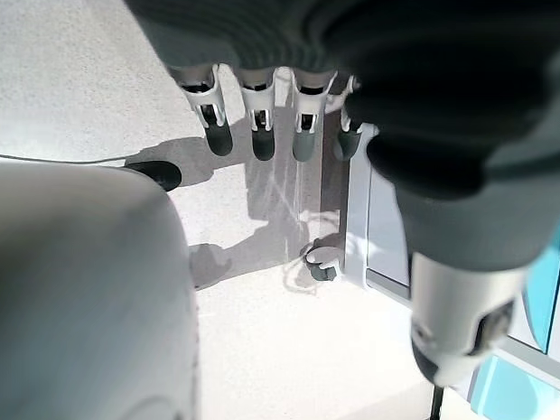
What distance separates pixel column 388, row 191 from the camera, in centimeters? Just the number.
56.2
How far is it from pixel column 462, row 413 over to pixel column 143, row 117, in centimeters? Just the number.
153.8
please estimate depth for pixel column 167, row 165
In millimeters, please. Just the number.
638
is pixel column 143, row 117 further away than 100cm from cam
nope
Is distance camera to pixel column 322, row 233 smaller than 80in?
yep
